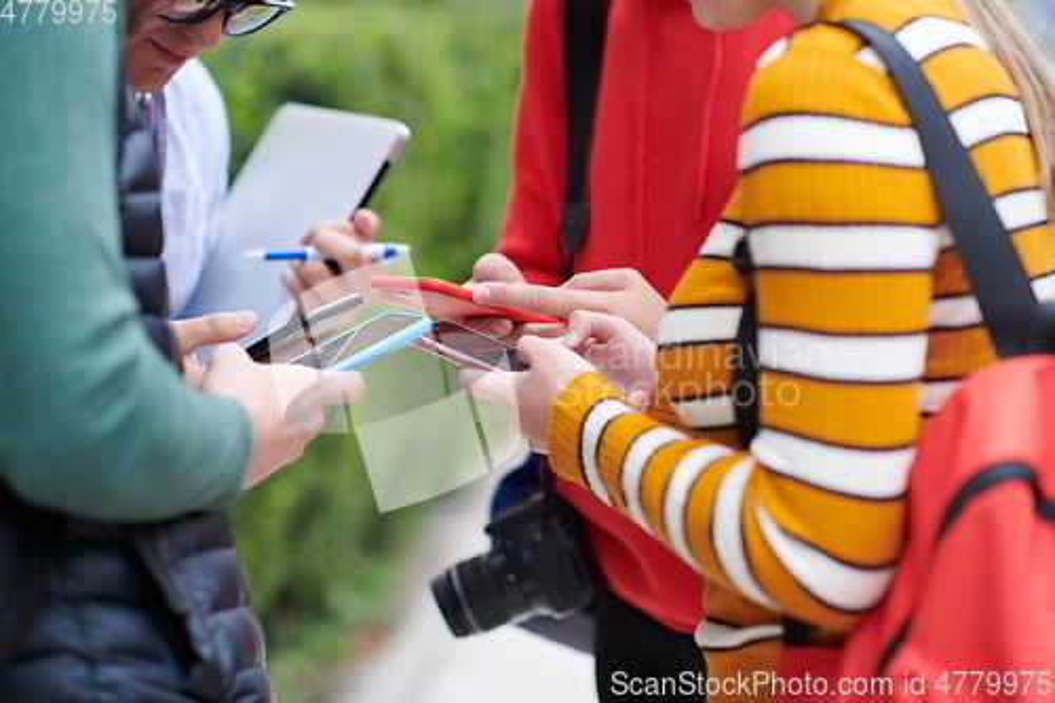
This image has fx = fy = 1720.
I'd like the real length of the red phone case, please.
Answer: roughly 0.5 feet
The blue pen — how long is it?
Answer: roughly 0.5 feet
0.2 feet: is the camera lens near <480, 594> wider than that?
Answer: yes
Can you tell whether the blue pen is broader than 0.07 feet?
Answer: no
